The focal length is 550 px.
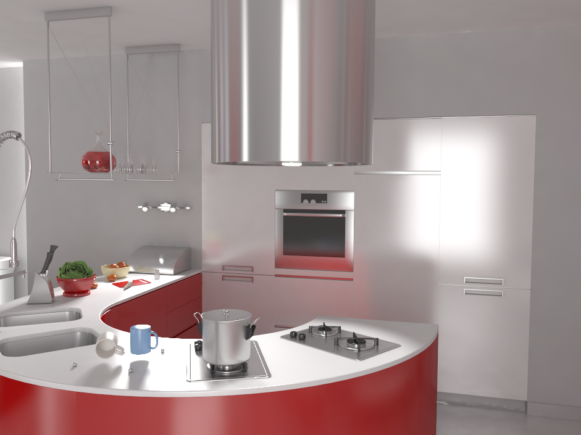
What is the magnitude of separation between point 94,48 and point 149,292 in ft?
6.57

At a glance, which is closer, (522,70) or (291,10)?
(291,10)

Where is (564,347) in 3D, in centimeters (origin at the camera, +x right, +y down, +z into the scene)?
(183, 87, 370)

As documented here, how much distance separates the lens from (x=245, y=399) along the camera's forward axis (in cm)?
186

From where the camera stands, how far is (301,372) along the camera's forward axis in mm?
2021

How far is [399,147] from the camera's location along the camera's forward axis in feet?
12.8

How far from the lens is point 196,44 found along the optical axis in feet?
13.4

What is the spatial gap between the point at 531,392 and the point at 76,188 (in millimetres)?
3818

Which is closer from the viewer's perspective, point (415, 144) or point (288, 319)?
point (415, 144)

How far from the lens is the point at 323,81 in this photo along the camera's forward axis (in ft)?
6.18

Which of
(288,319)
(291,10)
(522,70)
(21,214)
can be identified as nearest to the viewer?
(291,10)

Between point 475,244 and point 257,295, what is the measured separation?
165cm

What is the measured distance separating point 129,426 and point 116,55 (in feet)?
11.1

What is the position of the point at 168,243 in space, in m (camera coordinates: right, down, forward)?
(-0.98, 0.21, 4.39)

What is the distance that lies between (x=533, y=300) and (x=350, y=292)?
1.24m

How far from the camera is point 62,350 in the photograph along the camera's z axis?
88.3 inches

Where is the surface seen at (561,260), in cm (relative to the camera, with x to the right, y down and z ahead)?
(180, 29, 367)

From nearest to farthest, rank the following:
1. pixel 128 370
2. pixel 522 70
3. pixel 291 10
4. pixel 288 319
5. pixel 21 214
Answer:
pixel 291 10 → pixel 128 370 → pixel 522 70 → pixel 288 319 → pixel 21 214

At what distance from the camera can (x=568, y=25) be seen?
11.7 feet

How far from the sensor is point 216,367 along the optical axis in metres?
2.03

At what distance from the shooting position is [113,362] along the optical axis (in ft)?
6.91

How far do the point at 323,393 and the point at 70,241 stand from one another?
3.35 m

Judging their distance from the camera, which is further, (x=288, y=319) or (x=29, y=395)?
(x=288, y=319)
